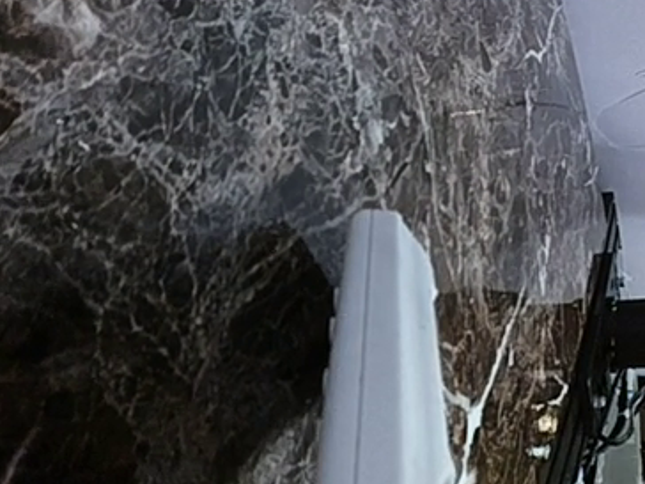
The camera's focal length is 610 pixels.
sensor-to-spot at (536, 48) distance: 397 mm
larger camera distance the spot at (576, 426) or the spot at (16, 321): The spot at (576, 426)
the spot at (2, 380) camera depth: 89 mm
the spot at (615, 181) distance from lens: 649 mm
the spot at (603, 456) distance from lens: 490 mm
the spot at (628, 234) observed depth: 679 mm
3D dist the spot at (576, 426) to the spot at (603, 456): 114 mm
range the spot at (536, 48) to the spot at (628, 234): 383 mm
